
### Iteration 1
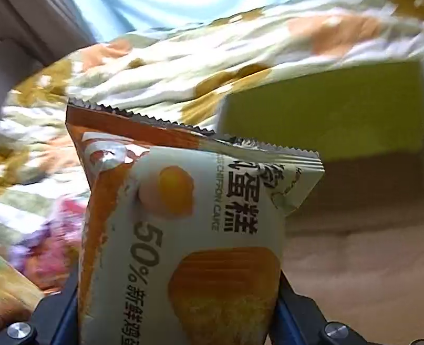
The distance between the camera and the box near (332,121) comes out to 0.364 m.
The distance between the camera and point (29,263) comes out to 0.396 m.

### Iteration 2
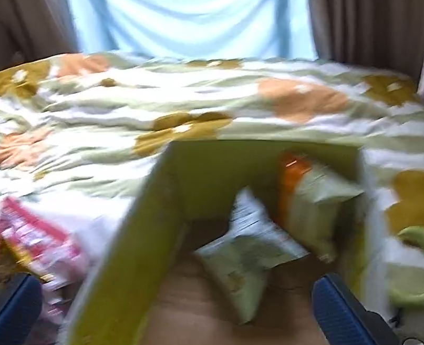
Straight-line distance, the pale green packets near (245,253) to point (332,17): 1.200 m.

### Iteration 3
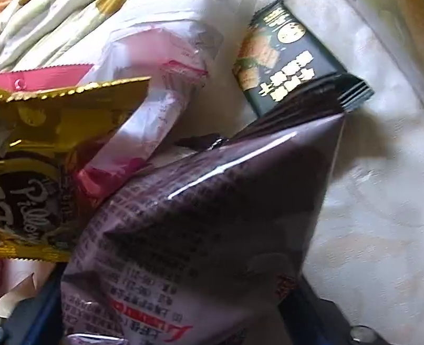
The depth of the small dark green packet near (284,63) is 0.154 m.

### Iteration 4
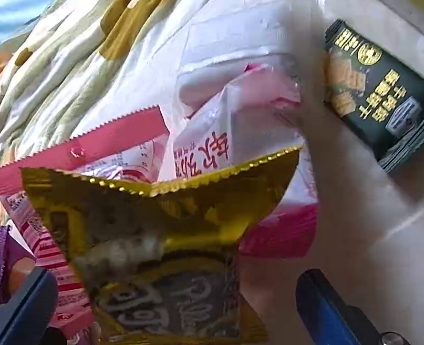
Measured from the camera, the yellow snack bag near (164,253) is 0.092 m away.
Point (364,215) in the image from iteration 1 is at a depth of 0.329 m.
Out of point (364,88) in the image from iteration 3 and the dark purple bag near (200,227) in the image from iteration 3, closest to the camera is the dark purple bag near (200,227) in the image from iteration 3.
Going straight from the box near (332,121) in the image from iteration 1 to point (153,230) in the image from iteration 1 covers 0.331 m.
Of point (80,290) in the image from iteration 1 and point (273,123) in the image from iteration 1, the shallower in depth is point (80,290) in the image from iteration 1.
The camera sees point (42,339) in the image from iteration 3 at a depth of 0.073 m.
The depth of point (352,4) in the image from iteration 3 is 0.149 m.
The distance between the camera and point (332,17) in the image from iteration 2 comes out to 1.167 m.
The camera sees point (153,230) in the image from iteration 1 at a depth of 0.084 m.
